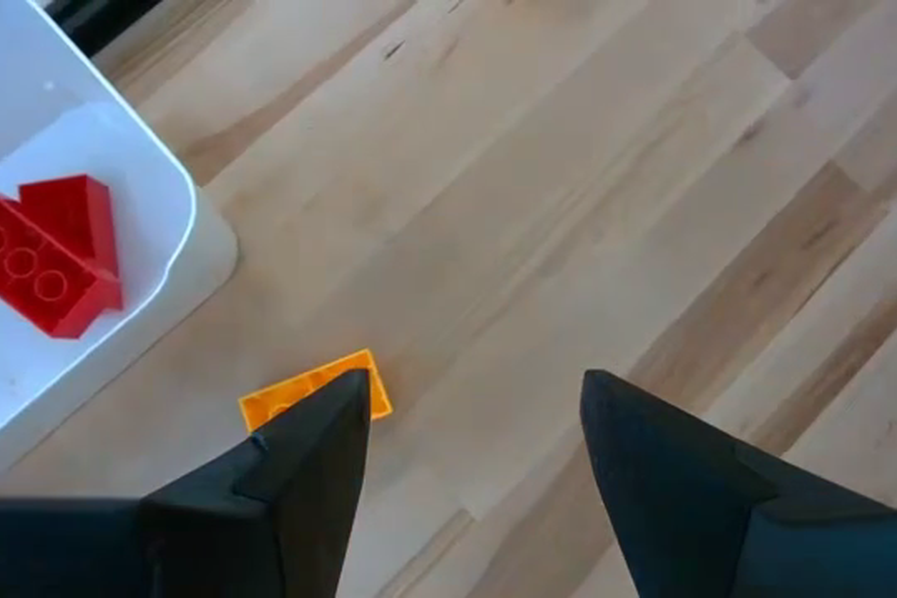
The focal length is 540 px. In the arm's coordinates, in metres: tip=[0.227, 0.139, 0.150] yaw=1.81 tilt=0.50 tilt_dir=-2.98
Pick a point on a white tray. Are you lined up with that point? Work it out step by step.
White tray: pixel (0, 359)
Where the gripper would land: (445, 390)
Offset right in the image ≈ -0.221 m
Offset up in the image ≈ 0.017 m
Image right, in the arm's axes = (cos(yaw), sin(yaw)) = (cos(1.81), sin(1.81)) = (-0.237, 0.972)
Image up, in the arm's axes = (-sin(yaw), cos(yaw)) = (-0.972, -0.237)
Move = offset right × image right + offset up × image up = -0.221 × (-0.237, 0.972) + 0.017 × (-0.972, -0.237) = (0.036, -0.219) m
Target = tip + move = (0.227, 0.139) + (0.036, -0.219) = (0.263, -0.080) m
Distance to move = √(0.036² + (-0.219)²) = 0.222 m
Lined up (within 0.02 m)? 0.222 ≥ 0.02, so no
